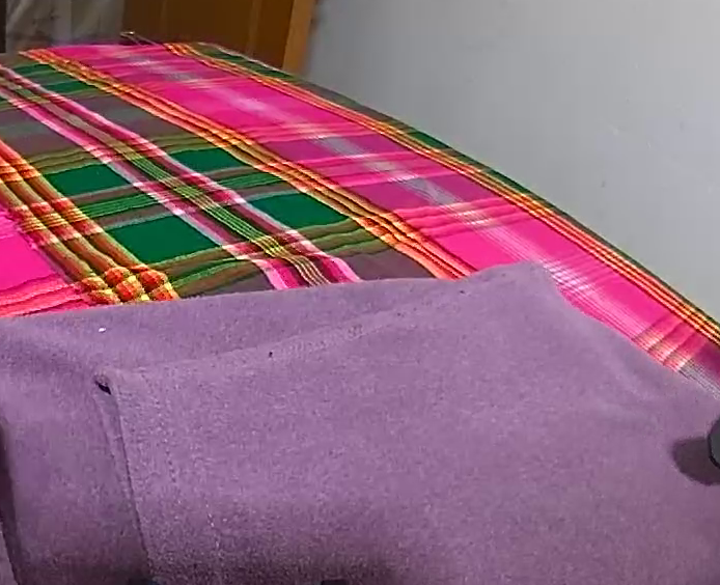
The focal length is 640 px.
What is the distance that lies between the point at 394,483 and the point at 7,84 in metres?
0.466

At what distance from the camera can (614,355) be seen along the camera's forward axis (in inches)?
9.51

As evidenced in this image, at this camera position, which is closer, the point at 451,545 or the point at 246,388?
the point at 451,545

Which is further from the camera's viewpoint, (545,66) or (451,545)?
(545,66)

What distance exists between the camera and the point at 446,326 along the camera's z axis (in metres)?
0.215

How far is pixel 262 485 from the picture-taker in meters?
0.137

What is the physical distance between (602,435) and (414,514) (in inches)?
3.25

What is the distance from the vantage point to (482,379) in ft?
0.655

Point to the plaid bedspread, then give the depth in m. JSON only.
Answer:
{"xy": [0, 209], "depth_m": 0.259}

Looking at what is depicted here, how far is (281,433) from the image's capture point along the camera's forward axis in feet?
0.503

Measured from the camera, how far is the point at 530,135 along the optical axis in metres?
1.052

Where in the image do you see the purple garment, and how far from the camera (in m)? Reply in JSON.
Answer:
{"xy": [405, 447], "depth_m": 0.164}

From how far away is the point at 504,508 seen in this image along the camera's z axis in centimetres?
15.6

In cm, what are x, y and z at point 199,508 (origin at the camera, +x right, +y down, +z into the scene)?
(-3.3, 4.5, 12.6)

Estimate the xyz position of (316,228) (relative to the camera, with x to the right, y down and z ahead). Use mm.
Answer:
(-20, -30, 301)

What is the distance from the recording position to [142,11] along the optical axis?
5.387 feet

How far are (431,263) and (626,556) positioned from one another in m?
0.172

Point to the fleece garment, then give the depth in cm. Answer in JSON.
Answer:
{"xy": [353, 447], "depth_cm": 15.8}

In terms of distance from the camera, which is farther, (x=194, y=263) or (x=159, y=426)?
(x=194, y=263)

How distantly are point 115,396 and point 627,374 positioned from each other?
18.5 centimetres
